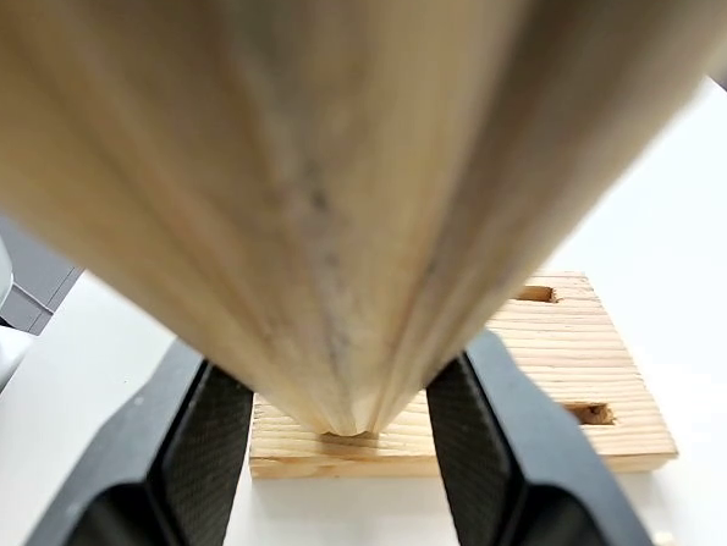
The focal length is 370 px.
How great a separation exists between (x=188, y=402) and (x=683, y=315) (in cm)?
35.1

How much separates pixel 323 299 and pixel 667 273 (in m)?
0.362

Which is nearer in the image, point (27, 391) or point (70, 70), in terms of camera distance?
point (70, 70)

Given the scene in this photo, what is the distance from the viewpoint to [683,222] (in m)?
0.359

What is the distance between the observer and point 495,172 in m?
0.047

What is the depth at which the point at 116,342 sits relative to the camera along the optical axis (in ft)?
0.737

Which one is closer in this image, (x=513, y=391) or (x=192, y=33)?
(x=192, y=33)

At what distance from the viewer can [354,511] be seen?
17.7 centimetres

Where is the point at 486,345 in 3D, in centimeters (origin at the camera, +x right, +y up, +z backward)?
(2.4, -1.4, -7.2)

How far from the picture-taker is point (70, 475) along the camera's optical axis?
0.050 metres

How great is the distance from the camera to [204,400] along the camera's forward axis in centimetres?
6.4

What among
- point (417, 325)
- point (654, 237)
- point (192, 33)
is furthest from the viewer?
point (654, 237)

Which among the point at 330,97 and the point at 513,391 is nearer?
the point at 330,97

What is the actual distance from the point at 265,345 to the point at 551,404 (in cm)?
5.0

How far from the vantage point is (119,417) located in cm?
5.8

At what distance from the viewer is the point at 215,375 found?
6.8cm

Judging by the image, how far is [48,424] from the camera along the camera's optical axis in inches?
7.46

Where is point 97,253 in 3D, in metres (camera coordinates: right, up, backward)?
(-0.035, 0.003, -0.049)

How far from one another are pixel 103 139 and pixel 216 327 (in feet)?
0.099

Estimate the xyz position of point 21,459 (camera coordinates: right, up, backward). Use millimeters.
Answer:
(-175, -95, -177)

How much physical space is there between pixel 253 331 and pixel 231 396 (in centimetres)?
2.3

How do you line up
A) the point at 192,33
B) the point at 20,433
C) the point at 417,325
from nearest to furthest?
the point at 192,33 < the point at 417,325 < the point at 20,433

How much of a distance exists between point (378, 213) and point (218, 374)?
1.79 inches
